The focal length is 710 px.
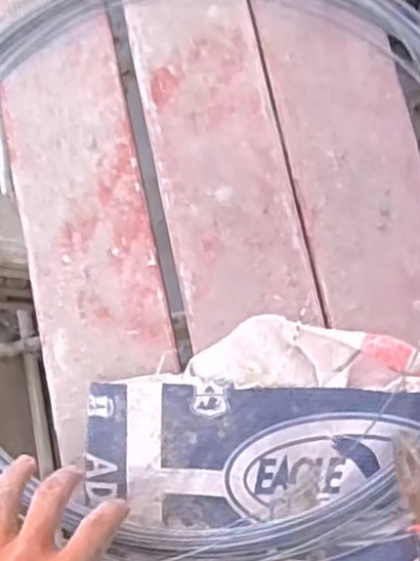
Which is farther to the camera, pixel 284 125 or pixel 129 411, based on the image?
pixel 284 125

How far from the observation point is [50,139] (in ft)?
1.97

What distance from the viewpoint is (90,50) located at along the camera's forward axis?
0.62m

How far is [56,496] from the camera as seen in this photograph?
0.40 meters

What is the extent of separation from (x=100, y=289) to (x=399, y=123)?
0.878 feet

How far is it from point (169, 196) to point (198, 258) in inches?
2.35

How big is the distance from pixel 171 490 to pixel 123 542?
0.05 meters

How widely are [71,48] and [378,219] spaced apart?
290 millimetres

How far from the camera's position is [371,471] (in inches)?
19.04

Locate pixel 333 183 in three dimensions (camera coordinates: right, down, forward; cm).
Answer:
(9.7, -7.4, 57.0)

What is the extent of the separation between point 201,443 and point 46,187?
242 mm

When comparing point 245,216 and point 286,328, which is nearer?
point 286,328

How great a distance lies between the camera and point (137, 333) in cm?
53.9

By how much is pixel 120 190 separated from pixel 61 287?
0.09 m

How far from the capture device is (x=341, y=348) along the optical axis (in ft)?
1.68

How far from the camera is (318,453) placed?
0.49 meters

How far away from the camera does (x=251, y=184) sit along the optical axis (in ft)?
1.88

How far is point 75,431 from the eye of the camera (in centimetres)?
52.0

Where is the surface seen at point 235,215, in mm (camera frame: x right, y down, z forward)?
(20, -48, 565)

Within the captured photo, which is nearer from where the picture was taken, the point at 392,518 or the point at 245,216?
the point at 392,518

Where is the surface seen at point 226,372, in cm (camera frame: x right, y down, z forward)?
(1.2, 6.7, 51.1)
